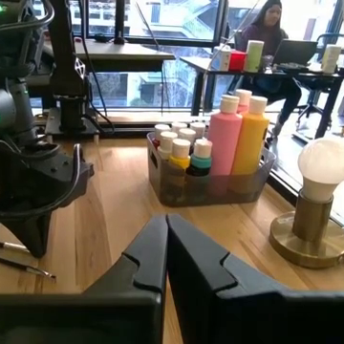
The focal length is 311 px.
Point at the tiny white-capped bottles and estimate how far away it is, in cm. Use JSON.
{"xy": [178, 148], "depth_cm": 46.9}
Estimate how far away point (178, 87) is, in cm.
350.9
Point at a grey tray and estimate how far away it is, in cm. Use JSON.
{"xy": [212, 191], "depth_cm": 49.9}
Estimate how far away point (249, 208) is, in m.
0.510
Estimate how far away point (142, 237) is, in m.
0.084
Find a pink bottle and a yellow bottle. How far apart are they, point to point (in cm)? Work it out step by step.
Pink bottle: pixel (226, 134), depth ~ 48.5 cm
Yellow bottle: pixel (252, 133), depth ~ 49.0 cm
Difference across the image ~ 4.4 cm
Depth difference = 49.0 - 48.5 = 0.5 cm
Total distance = sqrt(difference across the image**2 + depth difference**2) = sqrt(4.4**2 + 0.5**2) = 4.4 cm
